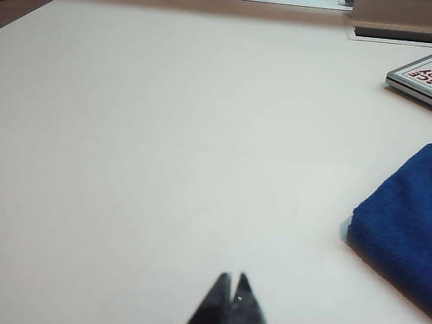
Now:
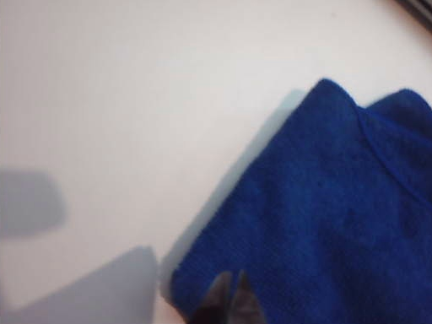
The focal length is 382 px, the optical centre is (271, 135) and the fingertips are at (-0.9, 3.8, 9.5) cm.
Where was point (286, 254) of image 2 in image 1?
[417, 215]
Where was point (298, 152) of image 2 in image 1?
[417, 167]
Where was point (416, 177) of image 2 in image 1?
out of view
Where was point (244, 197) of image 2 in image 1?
[386, 186]
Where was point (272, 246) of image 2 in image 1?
[407, 207]
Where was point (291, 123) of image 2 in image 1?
[410, 159]
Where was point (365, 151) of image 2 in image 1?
out of view
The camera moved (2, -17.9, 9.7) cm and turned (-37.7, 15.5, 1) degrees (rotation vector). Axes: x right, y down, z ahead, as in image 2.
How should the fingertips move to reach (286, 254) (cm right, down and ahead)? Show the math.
Match in image 1: (417, 215)
Lens distortion: small
Corrected for the turn = (417, 215) rotated by (37.7, -15.5, -1) degrees = (310, -50)
Shift in y = -50 - 254 = -304 px
Pixels from centre = -50 - 135 = -185 px
Depth = (focal length * move down - pixels from centre * move ahead) / shift = (382 * (-17.9) - (-185) * 9.7) / (-304) = (-6837.8 - (-1794.5)) / (-304) = -5043.3 / (-304) = 16.6 cm
Right of the camera = (x - centre x) * depth / focal length = (286 - 271) * 16.6 / 382 = 0.7 cm
Down from the camera = (y - centre y) * depth / focal length = (254 - 135) * 16.6 / 382 = 5.2 cm
Offset = (right, down, depth) - fingertips = (0.7, 5.2, 16.6) - (-0.9, 3.8, 9.5) = (1.6, 1.4, 7.1) cm
If I closed now, would that point be between the fingertips? no
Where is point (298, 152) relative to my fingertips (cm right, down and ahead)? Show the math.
Match in image 1: (417, 167)
Lens distortion: small
Corrected for the turn = (417, 167) rotated by (37.7, -15.5, -1) degrees = (317, -108)
Shift in y = -108 - 152 = -260 px
Pixels from centre = -108 - 135 = -243 px
Depth = (focal length * move down - pixels from centre * move ahead) / shift = (382 * (-17.9) - (-243) * 9.7) / (-260) = (-6837.8 - (-2357.1)) / (-260) = -4480.7 / (-260) = 17.2 cm
Right of the camera = (x - centre x) * depth / focal length = (298 - 271) * 17.2 / 382 = 1.2 cm
Down from the camera = (y - centre y) * depth / focal length = (152 - 135) * 17.2 / 382 = 0.8 cm
Offset = (right, down, depth) - fingertips = (1.2, 0.8, 17.2) - (-0.9, 3.8, 9.5) = (2.1, -3.0, 7.7) cm
If I closed now, would that point be between the fingertips? no
